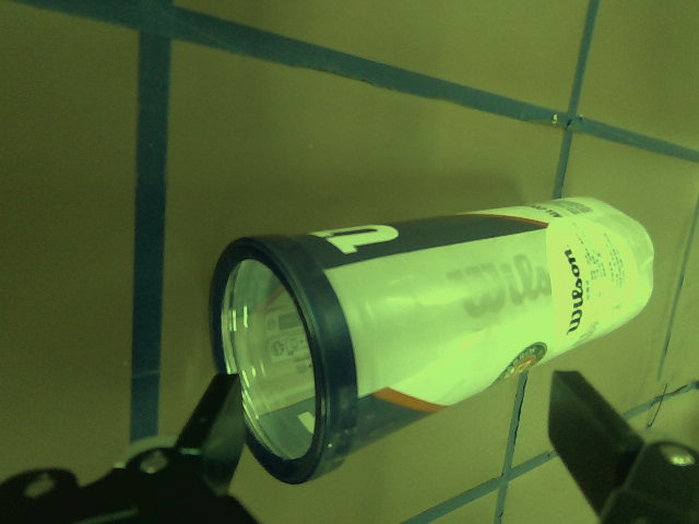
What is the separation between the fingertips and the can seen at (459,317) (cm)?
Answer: 3
